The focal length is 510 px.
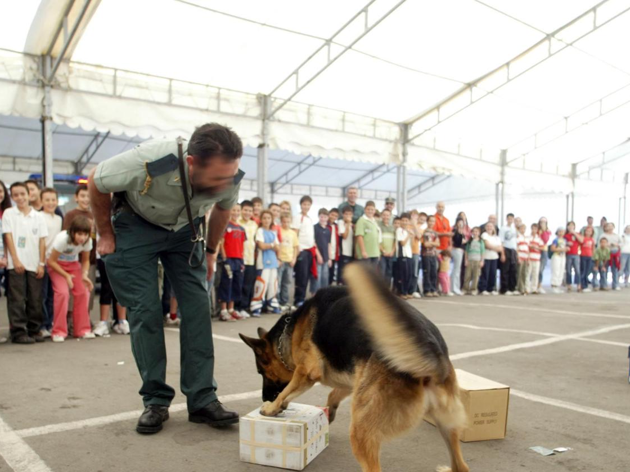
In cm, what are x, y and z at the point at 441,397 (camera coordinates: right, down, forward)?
(60, 77, 242)

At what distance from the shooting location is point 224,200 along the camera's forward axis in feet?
11.3

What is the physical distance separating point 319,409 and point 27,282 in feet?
16.4

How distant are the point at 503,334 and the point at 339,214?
5.16 m

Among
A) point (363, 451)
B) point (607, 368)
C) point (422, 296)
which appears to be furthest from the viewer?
point (422, 296)

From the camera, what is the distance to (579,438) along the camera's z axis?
3.19 meters

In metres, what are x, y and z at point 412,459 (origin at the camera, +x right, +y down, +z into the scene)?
(0.56, 1.28, 2.91)

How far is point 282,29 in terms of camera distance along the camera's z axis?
33.7 ft

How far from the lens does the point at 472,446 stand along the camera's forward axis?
3.11 metres

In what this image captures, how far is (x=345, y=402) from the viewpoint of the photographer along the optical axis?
412cm

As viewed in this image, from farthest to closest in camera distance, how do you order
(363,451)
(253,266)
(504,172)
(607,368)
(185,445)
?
(504,172), (253,266), (607,368), (185,445), (363,451)

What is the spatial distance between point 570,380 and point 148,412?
143 inches

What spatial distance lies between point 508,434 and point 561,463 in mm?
483

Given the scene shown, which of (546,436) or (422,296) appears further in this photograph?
(422,296)

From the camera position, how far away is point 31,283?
6.46 m

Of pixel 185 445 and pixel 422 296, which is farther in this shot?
pixel 422 296

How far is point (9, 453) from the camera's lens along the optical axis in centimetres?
287

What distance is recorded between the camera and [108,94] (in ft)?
33.4

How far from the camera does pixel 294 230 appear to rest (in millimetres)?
10039

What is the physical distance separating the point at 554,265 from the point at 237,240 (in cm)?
1051

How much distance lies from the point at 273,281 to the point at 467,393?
641 cm

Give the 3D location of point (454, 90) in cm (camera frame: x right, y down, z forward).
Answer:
(378, -395, 1386)

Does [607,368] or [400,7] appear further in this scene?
[400,7]
